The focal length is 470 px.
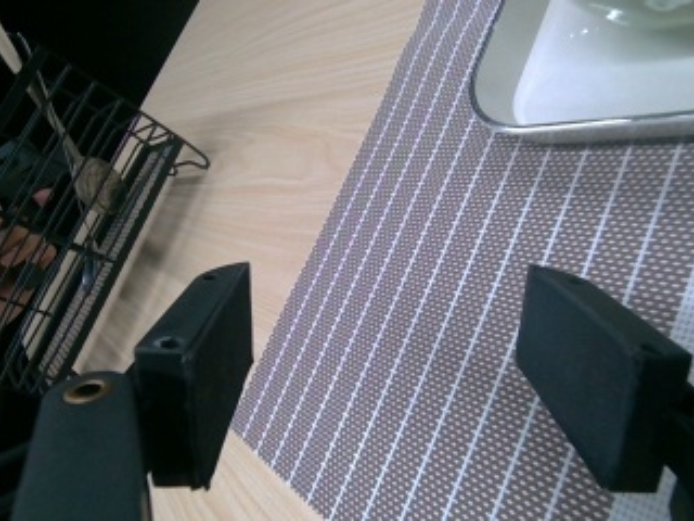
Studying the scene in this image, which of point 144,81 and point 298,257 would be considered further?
point 144,81

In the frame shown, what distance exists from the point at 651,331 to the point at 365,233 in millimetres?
145

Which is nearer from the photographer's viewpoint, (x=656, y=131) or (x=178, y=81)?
(x=656, y=131)

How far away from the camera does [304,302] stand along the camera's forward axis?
218 millimetres

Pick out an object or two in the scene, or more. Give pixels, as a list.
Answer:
- basket [44,196]

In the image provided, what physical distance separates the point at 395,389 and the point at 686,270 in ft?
0.303

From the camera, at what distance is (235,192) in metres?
0.319

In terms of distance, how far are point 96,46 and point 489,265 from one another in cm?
121.5

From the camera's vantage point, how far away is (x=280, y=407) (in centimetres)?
20.0

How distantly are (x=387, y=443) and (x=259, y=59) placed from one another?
0.338m

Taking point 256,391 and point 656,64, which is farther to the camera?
point 256,391

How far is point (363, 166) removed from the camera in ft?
0.756

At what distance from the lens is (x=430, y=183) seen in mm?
194

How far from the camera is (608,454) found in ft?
0.236

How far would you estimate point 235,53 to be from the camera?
44.4cm

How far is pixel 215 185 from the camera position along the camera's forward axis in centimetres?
34.7

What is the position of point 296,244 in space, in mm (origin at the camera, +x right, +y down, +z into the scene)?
(-26, -8, 243)

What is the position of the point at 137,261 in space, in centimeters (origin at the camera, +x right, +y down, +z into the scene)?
(-17.6, 0.1, 39.2)
